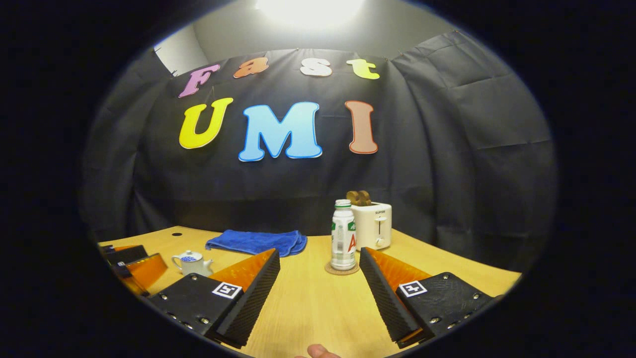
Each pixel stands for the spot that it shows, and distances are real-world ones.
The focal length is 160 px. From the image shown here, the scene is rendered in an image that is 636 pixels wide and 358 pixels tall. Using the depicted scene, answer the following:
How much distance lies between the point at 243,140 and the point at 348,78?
0.711m

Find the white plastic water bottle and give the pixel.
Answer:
(343, 235)

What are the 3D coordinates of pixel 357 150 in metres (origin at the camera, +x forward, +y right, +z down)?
(0.696, 0.178, -0.166)

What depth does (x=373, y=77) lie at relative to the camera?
2.537ft

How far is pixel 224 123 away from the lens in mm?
613

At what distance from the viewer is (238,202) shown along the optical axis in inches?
24.33

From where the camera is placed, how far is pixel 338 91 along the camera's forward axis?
0.706m

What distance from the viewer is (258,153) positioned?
611 millimetres

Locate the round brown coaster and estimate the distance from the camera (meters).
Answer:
[342,269], 0.321 meters

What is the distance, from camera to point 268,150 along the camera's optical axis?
0.625 metres

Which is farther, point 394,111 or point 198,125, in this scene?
point 394,111

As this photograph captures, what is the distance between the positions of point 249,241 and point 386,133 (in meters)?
0.825

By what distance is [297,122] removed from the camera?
0.646 m

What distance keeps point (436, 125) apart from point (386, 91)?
1.238ft

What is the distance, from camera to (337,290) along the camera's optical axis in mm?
243

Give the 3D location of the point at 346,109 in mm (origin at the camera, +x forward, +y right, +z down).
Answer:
(702, 133, -411)

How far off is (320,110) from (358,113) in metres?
0.193
